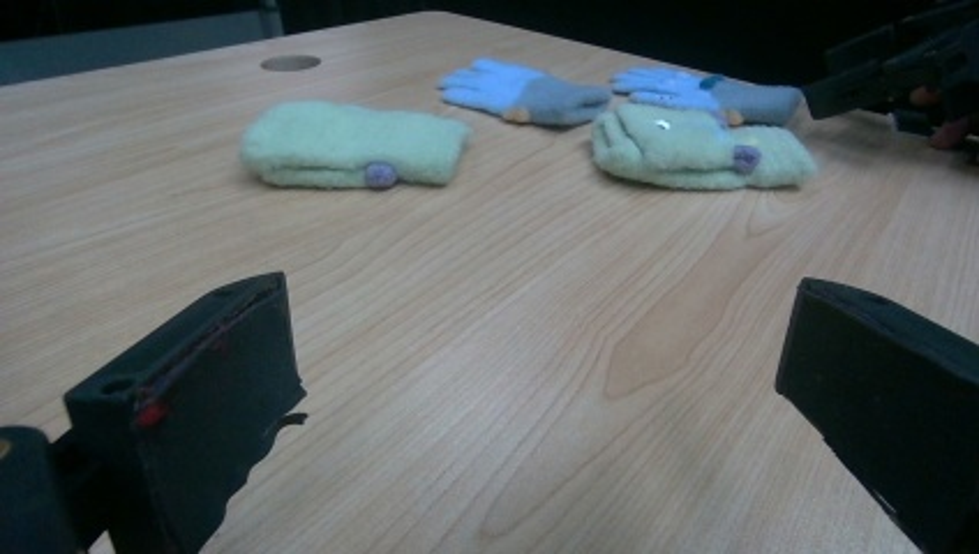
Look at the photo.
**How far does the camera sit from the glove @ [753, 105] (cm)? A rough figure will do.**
34 centimeters

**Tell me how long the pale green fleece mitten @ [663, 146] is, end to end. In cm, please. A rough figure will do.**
12 centimeters

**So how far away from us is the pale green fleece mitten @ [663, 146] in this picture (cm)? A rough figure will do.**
26 centimeters

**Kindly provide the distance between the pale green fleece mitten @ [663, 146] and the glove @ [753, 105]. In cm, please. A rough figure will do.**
13 centimeters

